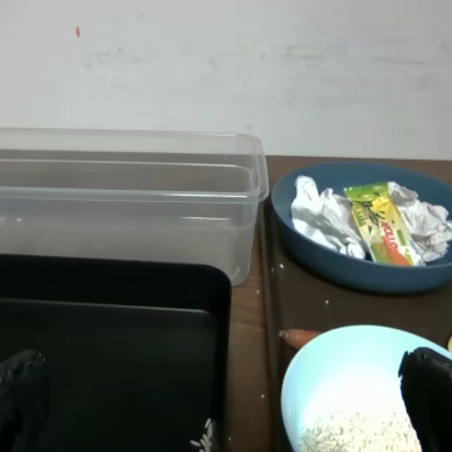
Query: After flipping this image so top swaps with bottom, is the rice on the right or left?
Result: right
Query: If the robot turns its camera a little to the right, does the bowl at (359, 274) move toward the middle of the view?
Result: yes
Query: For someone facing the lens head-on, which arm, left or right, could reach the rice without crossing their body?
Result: left
